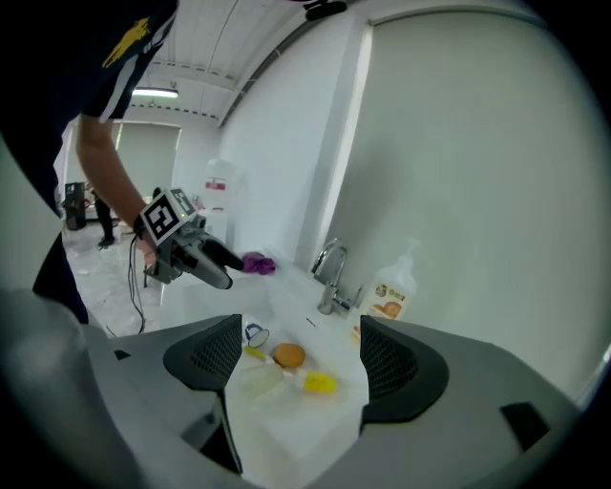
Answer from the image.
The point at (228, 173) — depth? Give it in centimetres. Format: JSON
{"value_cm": 108.4}
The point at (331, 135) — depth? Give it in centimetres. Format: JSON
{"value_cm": 50.8}
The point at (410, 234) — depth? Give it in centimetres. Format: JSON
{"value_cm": 41.7}
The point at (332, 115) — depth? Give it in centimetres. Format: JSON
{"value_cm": 47.2}
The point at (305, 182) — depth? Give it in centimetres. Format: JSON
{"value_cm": 57.7}
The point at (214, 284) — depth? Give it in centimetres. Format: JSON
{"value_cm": 20.4}
